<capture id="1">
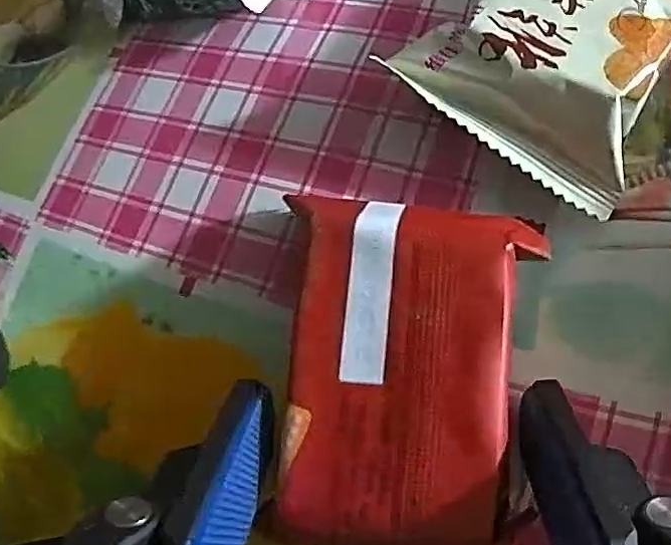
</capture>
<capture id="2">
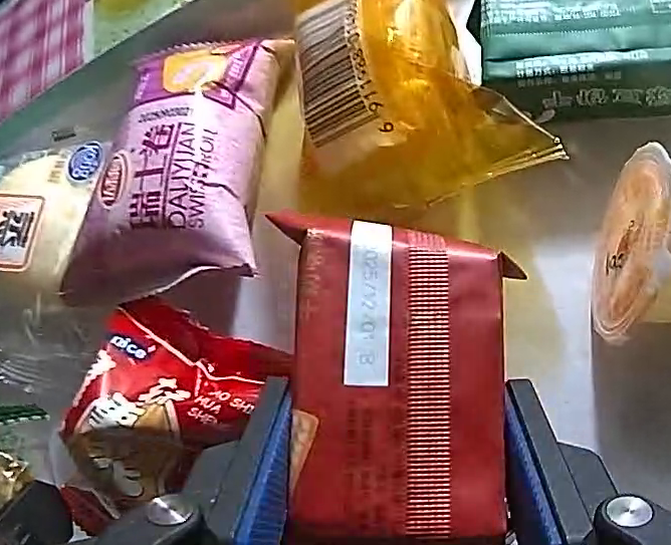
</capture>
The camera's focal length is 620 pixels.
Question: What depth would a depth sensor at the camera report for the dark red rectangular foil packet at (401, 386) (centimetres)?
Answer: 11cm.

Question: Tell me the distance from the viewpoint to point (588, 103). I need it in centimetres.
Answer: 16cm.

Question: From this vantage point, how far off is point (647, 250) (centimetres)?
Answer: 12cm.

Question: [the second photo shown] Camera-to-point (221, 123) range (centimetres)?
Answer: 18cm.

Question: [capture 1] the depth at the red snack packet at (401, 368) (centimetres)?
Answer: 11cm.

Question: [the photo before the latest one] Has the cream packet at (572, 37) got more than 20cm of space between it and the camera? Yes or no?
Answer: No.

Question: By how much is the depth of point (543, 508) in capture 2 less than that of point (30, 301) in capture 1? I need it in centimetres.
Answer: 8cm.

